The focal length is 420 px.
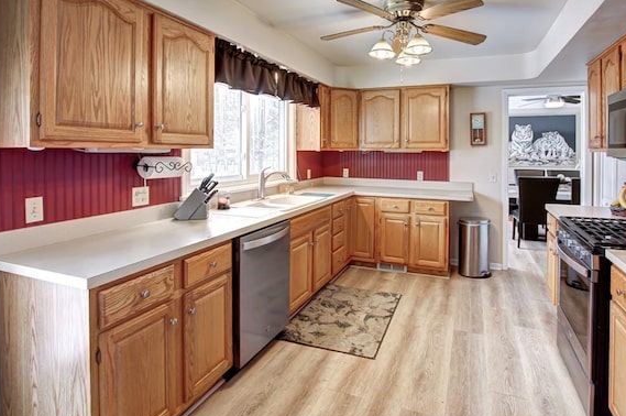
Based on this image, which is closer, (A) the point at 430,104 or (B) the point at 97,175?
(B) the point at 97,175

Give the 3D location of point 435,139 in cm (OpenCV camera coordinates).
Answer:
(136, -77, 467)

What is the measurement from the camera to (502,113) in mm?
4693

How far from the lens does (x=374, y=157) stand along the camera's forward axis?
528 cm

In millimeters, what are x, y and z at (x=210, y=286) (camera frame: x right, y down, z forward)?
(-536, 413, 2202)

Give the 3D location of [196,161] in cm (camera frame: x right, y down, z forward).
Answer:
(-86, -35, 313)

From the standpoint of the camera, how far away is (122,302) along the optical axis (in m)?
1.65

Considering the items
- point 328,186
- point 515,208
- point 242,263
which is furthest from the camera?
point 515,208

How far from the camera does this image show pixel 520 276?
15.0 feet

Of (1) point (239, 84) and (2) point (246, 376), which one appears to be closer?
(2) point (246, 376)

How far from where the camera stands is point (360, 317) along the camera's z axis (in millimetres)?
3381

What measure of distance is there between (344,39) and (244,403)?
3.15 meters

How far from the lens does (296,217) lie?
3.23 metres

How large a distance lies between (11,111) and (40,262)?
598 mm

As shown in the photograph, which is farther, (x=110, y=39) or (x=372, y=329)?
(x=372, y=329)

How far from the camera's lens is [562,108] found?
8612mm

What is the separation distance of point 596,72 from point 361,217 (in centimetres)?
254

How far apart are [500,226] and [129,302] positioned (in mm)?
4259

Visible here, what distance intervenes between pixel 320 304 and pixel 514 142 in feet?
24.1

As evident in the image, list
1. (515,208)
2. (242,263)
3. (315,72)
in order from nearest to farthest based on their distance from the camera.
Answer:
(242,263)
(315,72)
(515,208)

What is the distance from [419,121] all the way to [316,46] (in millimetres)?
1430

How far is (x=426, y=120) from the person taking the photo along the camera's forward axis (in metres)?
4.68

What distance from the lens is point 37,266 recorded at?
1628 mm
